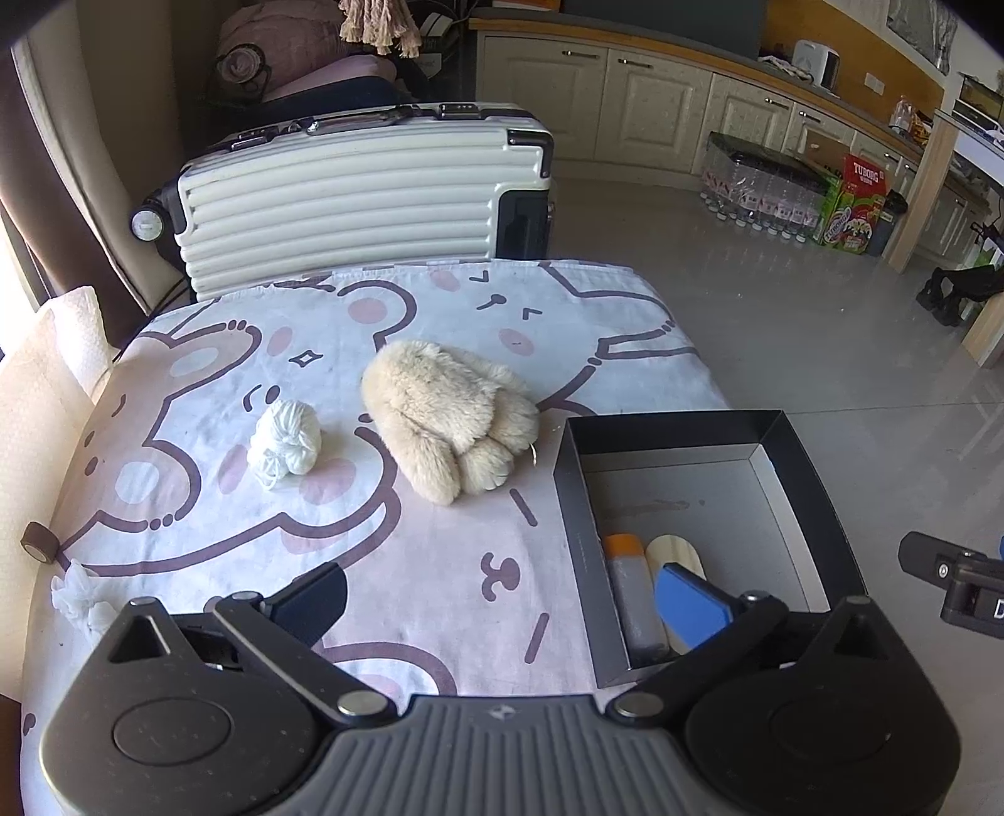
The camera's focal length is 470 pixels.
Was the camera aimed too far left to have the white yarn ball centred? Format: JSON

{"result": "no"}

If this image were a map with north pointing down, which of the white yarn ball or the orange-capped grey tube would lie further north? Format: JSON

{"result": "the orange-capped grey tube"}

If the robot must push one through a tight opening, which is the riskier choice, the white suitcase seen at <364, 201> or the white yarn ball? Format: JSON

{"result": "the white suitcase"}

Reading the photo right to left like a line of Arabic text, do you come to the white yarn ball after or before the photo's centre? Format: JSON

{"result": "after"}

